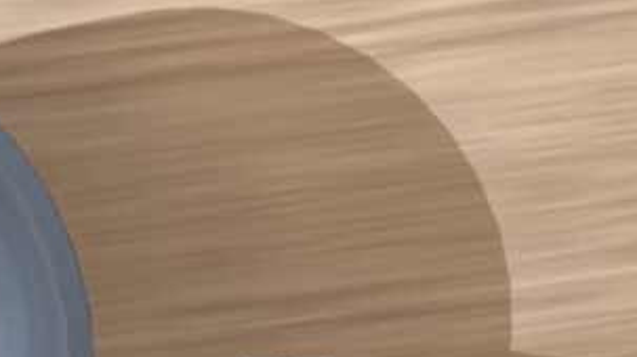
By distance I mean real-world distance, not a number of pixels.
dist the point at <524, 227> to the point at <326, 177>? Around 3.6 cm.
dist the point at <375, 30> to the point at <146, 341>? Around 6.7 cm.
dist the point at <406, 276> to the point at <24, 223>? Around 6.4 cm.
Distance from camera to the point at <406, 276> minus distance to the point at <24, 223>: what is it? The point at <406, 276> is 2.1 cm farther back.
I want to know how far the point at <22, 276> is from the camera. Around 12.9 cm.
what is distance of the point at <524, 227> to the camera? Around 14.4 cm.
